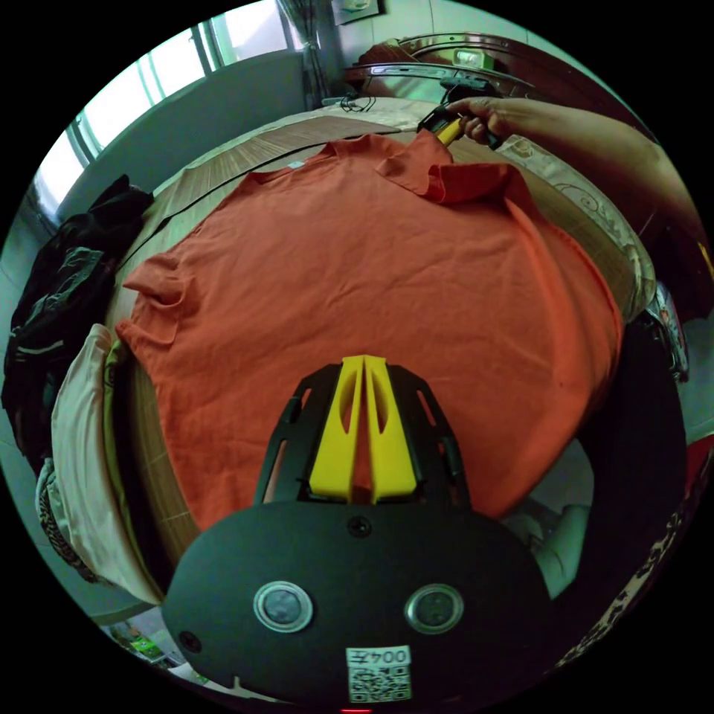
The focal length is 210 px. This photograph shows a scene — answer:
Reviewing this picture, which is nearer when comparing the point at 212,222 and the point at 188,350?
the point at 188,350

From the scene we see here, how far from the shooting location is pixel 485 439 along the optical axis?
0.187 meters

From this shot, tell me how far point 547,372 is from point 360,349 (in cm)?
23.3

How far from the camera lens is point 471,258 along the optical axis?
0.259 meters

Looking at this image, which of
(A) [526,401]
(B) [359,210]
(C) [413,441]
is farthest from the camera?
(B) [359,210]

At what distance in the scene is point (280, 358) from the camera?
0.761ft

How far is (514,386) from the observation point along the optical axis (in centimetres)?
19.9

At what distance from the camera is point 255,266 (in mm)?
282

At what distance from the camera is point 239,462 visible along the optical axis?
192mm

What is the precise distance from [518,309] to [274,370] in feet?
1.047

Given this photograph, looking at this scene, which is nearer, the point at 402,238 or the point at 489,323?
the point at 489,323

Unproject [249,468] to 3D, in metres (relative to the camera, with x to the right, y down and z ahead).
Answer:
(-0.120, 0.112, 0.191)

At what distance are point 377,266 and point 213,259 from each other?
0.301 metres

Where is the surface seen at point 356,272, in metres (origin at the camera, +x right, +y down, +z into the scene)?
(-0.006, -0.121, 0.264)

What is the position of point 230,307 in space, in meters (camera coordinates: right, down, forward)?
(-0.186, -0.080, 0.260)

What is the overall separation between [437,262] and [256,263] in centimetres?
27.1

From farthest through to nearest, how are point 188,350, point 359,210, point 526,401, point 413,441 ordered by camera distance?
point 359,210
point 188,350
point 526,401
point 413,441

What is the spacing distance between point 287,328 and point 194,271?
0.259 meters

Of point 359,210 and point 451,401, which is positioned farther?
point 359,210

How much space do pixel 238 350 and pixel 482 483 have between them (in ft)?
1.038

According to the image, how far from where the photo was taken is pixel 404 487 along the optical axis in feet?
0.203

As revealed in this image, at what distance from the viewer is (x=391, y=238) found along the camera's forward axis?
28.1 cm

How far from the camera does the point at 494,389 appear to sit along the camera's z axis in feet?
0.661
